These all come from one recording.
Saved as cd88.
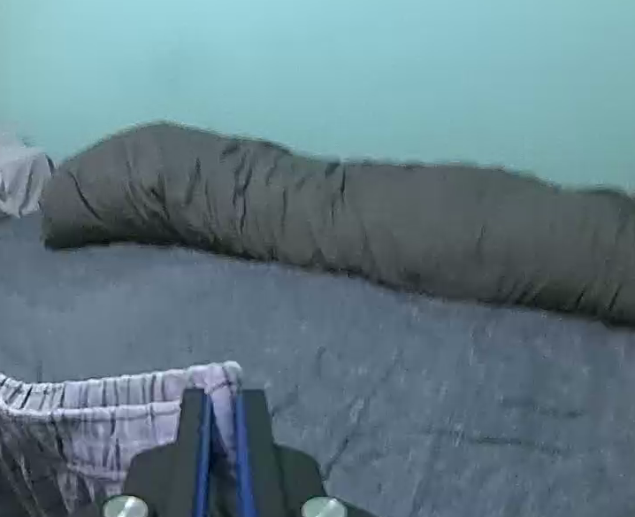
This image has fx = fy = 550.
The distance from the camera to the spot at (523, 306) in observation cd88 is 0.93 meters.
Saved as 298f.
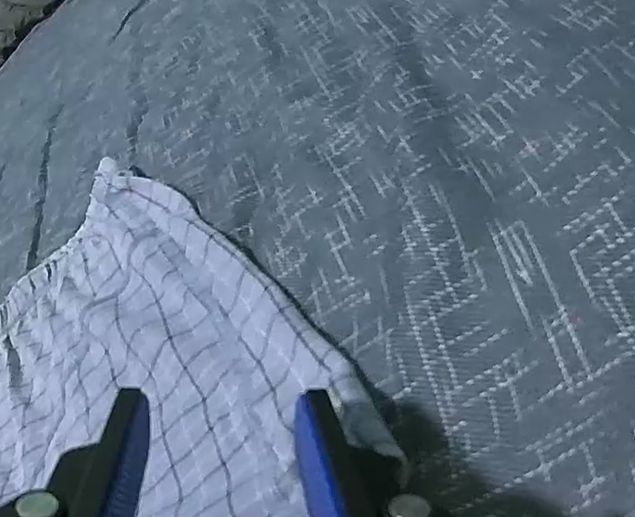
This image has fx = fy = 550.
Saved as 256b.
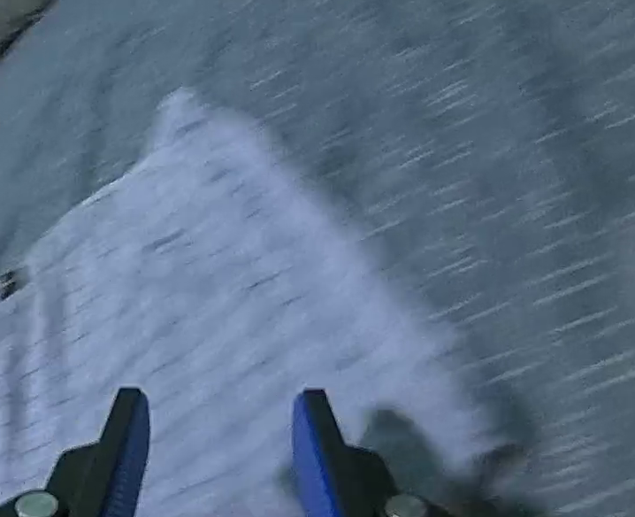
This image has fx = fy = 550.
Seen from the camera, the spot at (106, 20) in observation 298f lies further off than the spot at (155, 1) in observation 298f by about 0.07 meters.
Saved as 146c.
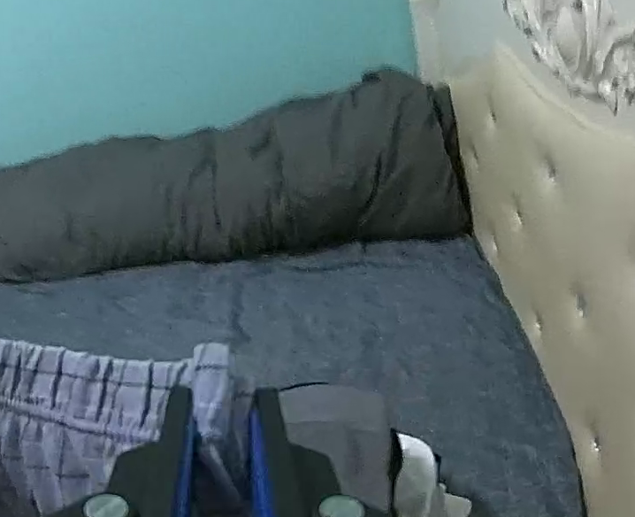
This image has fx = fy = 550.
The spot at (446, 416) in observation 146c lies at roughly 0.58 meters from the camera.
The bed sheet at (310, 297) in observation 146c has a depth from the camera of 0.83 meters.
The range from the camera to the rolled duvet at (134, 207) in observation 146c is 0.95 meters.
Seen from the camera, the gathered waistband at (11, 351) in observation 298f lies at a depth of 0.27 meters.
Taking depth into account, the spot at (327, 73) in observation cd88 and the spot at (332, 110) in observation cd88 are 0.09 meters apart.
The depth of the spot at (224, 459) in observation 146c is 0.11 meters.
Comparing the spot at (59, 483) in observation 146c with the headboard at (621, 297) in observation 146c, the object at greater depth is the headboard at (621, 297) in observation 146c.
